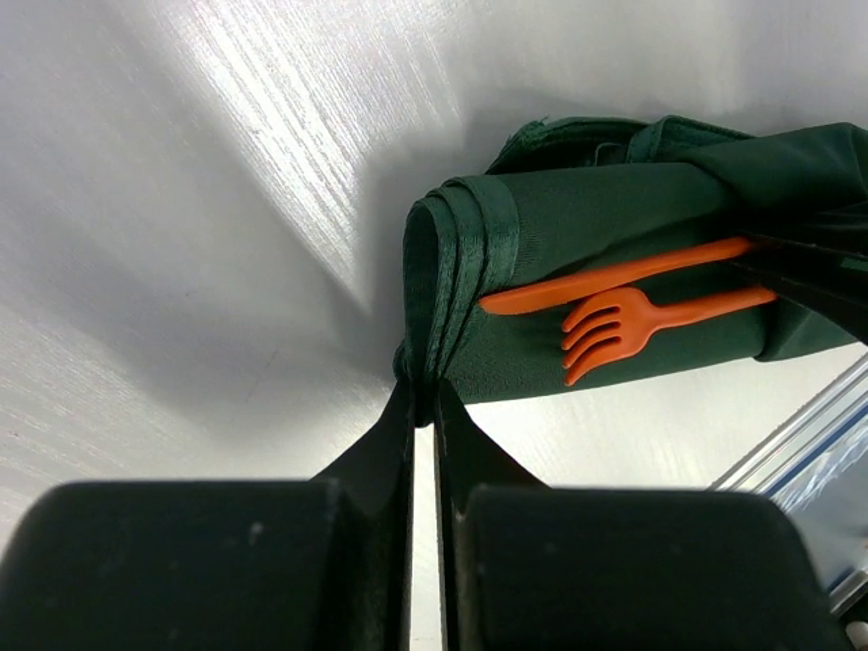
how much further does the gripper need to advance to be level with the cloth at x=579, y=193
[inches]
around 1.0 inches
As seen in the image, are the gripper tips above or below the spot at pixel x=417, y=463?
above
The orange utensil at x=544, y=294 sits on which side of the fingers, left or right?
right
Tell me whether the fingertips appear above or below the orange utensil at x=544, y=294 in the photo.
below
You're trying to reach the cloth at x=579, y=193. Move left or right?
right
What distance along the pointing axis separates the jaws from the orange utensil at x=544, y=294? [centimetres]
around 0.9 centimetres
